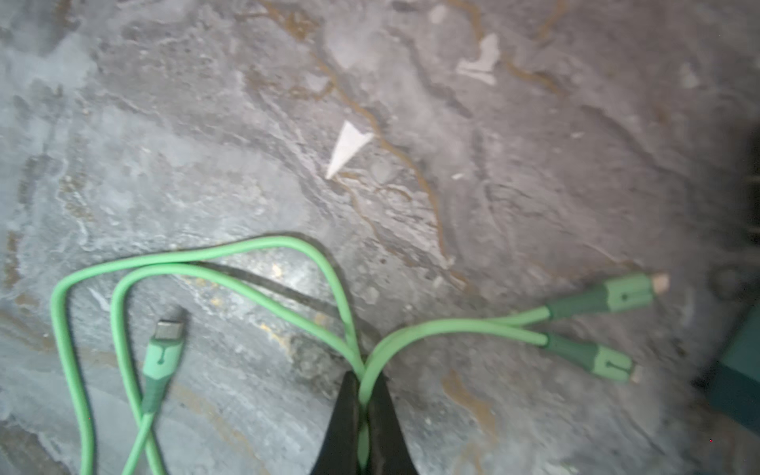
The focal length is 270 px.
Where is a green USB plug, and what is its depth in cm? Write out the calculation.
Location: (167, 342)
Edge pixels: (148, 413), (171, 320)
Size in pixels = sqrt((171 - 148)^2 + (413 - 320)^2) = 96 px
Real size: about 4.0 cm
Depth = focal length * real size / size in pixels = 270 * 4.0 / 96 = 11.2 cm
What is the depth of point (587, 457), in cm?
10.2
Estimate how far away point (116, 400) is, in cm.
11.3
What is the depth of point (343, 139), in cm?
9.1
